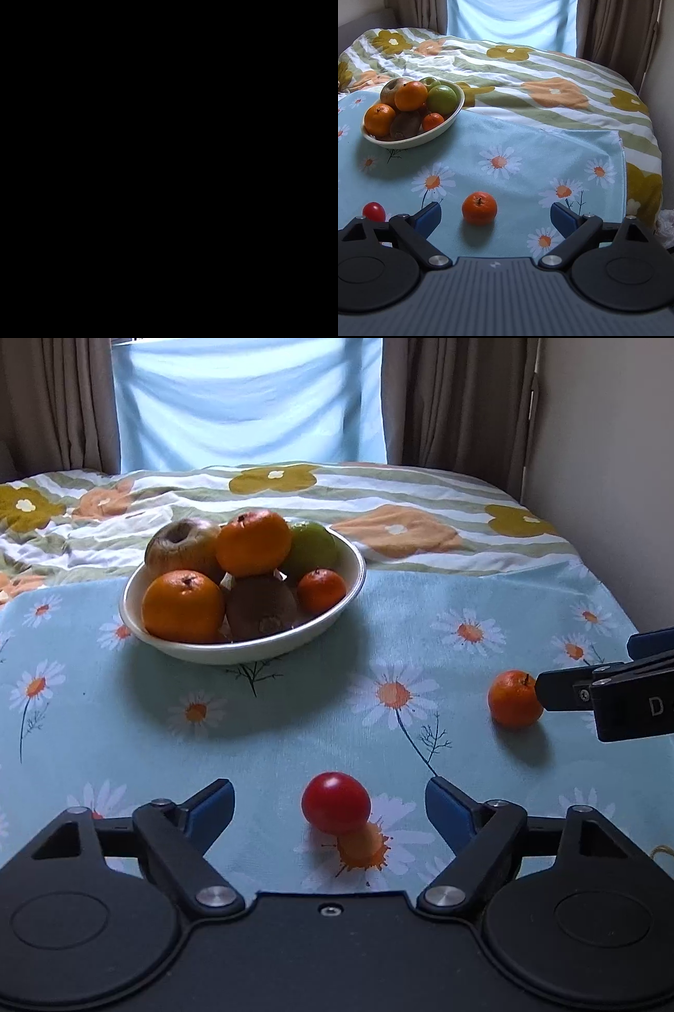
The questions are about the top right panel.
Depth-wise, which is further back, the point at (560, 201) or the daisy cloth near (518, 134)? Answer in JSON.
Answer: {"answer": "daisy cloth near (518, 134)"}
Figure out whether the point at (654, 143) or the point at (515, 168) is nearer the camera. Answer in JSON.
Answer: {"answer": "point at (515, 168)"}
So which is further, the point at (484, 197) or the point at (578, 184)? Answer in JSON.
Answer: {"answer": "point at (578, 184)"}
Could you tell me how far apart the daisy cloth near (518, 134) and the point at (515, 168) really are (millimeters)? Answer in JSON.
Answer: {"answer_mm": 70}
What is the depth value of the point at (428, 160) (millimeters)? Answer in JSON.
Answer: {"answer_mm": 267}
